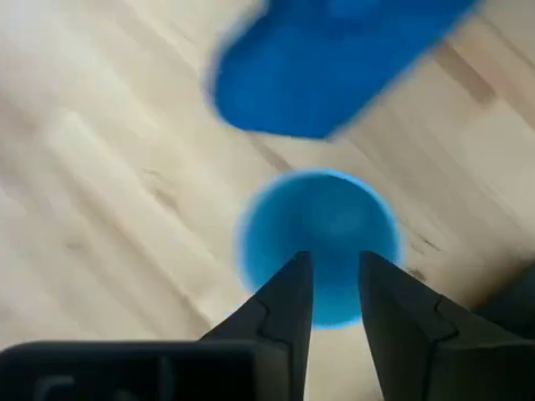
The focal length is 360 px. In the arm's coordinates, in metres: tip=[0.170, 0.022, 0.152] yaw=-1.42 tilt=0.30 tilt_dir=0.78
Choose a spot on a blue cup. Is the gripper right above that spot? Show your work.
Blue cup: at (329, 228)
Where the gripper would land: (360, 203)
Error right in the picture ≈ -0.022 m
Error up in the picture ≈ -0.017 m
Picture right, in the arm's axes = (cos(yaw), sin(yaw)) = (cos(-1.42), sin(-1.42)) = (0.150, -0.989)
Picture up, in the arm's axes = (-sin(yaw), cos(yaw)) = (0.989, 0.150)
Move = error right * picture right + error up * picture up = -0.022 * (0.150, -0.989) + (-0.017) * (0.989, 0.150) = (-0.020, 0.019) m
Target = tip + move = (0.170, 0.022) + (-0.020, 0.019) = (0.150, 0.041) m
Distance to move = sqrt((-0.020)^2 + 0.019^2) = 0.028 m
Lined up (within 0.02 m)? 0.028 >= 0.02, so no
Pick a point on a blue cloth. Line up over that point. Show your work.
Blue cloth: at (320, 54)
Where the gripper would land: (360, 203)
Error right in the picture ≈ -0.029 m
Error up in the picture ≈ 0.103 m
Picture right, in the arm's axes = (cos(yaw), sin(yaw)) = (cos(-1.42), sin(-1.42)) = (0.150, -0.989)
Picture up, in the arm's axes = (-sin(yaw), cos(yaw)) = (0.989, 0.150)
Move = error right * picture right + error up * picture up = -0.029 * (0.150, -0.989) + 0.103 * (0.989, 0.150) = (0.098, 0.044) m
Target = tip + move = (0.170, 0.022) + (0.098, 0.044) = (0.268, 0.066) m
Distance to move = sqrt(0.098^2 + 0.044^2) = 0.107 m
Already lined up (within 0.02 m)? 0.107 >= 0.02, so no
